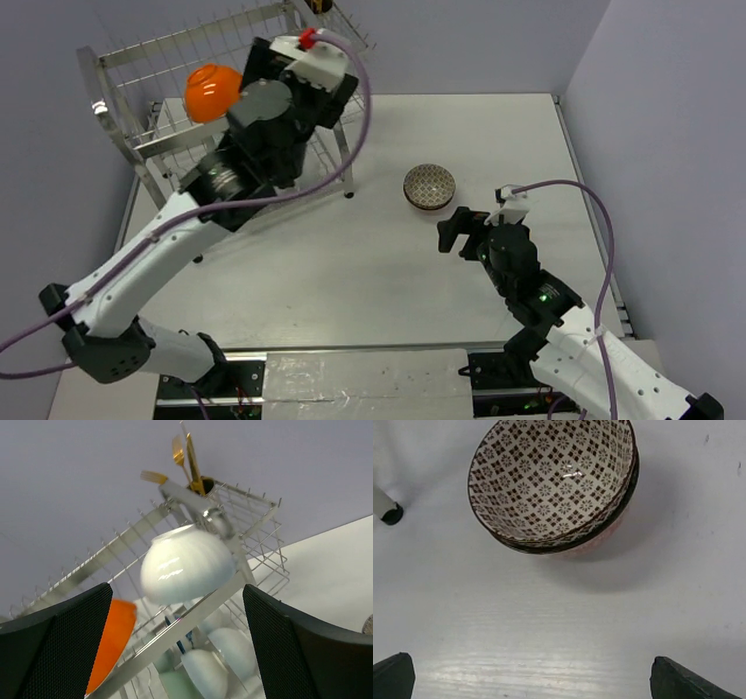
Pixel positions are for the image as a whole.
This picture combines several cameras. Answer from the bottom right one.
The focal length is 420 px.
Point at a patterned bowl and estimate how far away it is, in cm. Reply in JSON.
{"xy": [555, 469], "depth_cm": 32.7}
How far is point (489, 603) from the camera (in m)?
0.342
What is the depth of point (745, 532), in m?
0.291
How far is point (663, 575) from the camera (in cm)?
30.1
